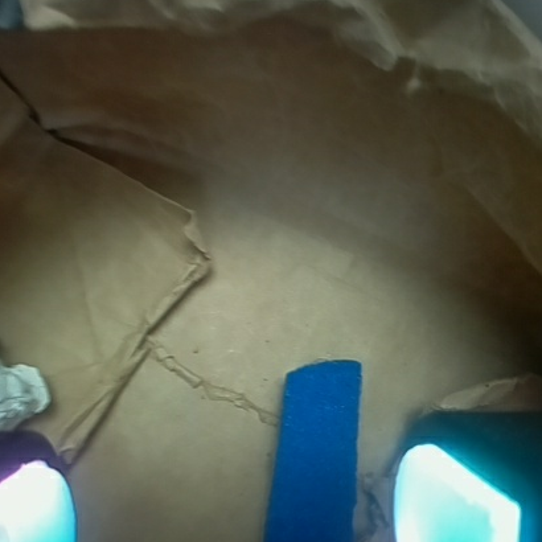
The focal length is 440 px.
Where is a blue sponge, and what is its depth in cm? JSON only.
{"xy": [313, 487], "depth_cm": 14.3}
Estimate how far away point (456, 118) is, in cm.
10.1
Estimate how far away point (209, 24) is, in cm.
9.2
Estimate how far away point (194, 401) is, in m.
0.167
